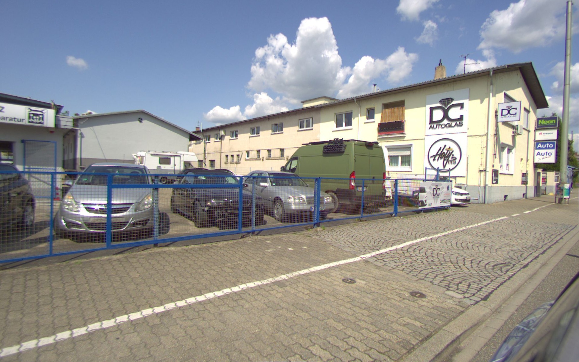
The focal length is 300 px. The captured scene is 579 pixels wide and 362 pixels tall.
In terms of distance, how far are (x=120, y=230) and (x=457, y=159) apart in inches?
727

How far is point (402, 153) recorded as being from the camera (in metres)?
21.0

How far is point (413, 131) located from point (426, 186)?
976 cm

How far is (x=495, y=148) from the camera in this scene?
1668 cm

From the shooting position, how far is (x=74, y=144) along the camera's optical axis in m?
31.7

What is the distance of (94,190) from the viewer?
4.55m

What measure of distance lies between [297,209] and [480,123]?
14.6 meters

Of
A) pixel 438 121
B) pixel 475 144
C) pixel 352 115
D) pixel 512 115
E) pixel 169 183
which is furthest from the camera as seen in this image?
pixel 352 115

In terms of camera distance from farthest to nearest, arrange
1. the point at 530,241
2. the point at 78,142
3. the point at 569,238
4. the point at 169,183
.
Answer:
1. the point at 78,142
2. the point at 569,238
3. the point at 530,241
4. the point at 169,183

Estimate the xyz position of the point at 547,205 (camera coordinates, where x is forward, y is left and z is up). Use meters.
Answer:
(16.11, -14.08, -1.47)

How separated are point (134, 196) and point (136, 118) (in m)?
29.2

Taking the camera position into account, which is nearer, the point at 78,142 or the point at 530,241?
the point at 530,241

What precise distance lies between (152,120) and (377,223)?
30.0m

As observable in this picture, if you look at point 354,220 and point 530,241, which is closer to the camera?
point 530,241

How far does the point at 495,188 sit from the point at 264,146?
72.0 ft

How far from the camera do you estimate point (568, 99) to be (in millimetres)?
18516

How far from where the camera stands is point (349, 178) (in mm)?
10192

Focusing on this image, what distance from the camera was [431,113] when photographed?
758 inches

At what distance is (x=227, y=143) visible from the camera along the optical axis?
39.2m

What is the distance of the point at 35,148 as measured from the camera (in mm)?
11199

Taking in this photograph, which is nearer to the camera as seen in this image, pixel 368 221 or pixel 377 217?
pixel 368 221

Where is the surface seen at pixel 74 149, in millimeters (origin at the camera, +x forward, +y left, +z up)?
(31720, 22339, 2825)

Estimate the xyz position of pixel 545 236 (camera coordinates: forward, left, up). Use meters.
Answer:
(7.59, -6.59, -1.45)
